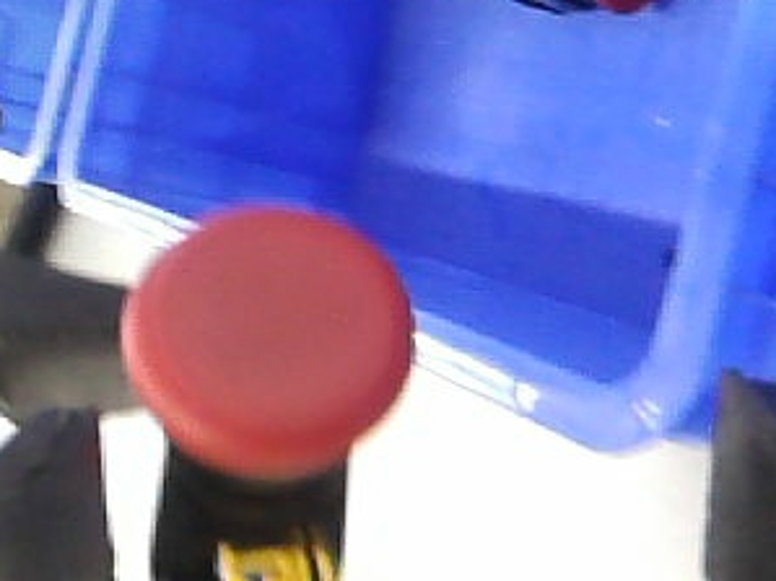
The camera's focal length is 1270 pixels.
Measured from the camera, the red button at column 271, row 322 is 15.4cm away.
The span of the red button at column 271, row 322 from edge to edge is 3.4cm.
